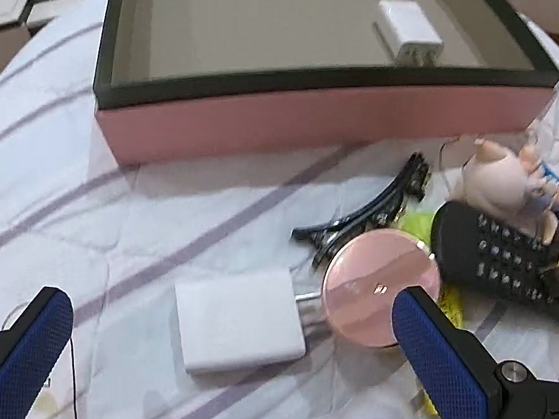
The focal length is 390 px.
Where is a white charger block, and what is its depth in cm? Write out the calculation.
Position in the image: (236, 321)
Opposite edges: (179, 329), (298, 314)
Size in pixels = sqrt((298 - 179)^2 + (329 - 314)^2) = 120 px
Physical size ≈ 4.9 cm
Depth = focal length * physical size / size in pixels = 390 * 4.9 / 120 = 15.9 cm
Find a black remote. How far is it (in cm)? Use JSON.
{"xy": [480, 253], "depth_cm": 15.2}
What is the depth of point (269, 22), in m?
0.27
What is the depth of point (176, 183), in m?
0.20
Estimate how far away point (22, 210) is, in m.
0.19
